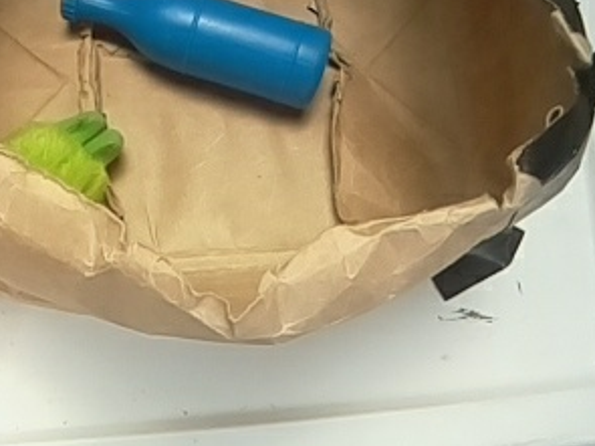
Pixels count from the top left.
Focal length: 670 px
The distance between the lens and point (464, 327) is 29.9 centimeters.
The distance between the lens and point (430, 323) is 29.6 centimeters.
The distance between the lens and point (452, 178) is 31.0 centimeters.
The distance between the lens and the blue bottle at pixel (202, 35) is 27.8 centimeters.
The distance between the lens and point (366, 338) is 28.9 centimeters.
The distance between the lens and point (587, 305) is 31.2 centimeters.
